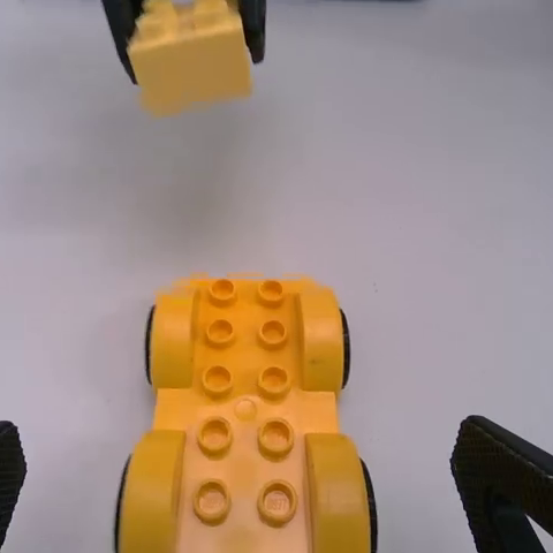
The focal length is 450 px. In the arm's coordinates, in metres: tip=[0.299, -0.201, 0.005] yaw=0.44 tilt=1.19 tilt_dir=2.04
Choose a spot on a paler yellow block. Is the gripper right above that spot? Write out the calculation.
Paler yellow block: at (187, 51)
Where the gripper would land: (245, 480)
Error right in the picture ≈ -0.011 m
Error up in the picture ≈ 0.087 m
Picture right, in the arm's axes = (cos(yaw), sin(yaw)) = (cos(0.44), sin(0.44)) = (0.905, 0.426)
Picture up, in the arm's axes = (-sin(yaw), cos(yaw)) = (-0.426, 0.905)
Move = error right · picture right + error up · picture up = -0.011 · (0.905, 0.426) + 0.087 · (-0.426, 0.905) = (-0.047, 0.074) m
Goal = tip + move = (0.299, -0.201) + (-0.047, 0.074) = (0.252, -0.127) m
Distance to move = √((-0.047)² + 0.074²) = 0.088 m
Lined up (within 0.02 m)? 0.088 ≥ 0.02, so no
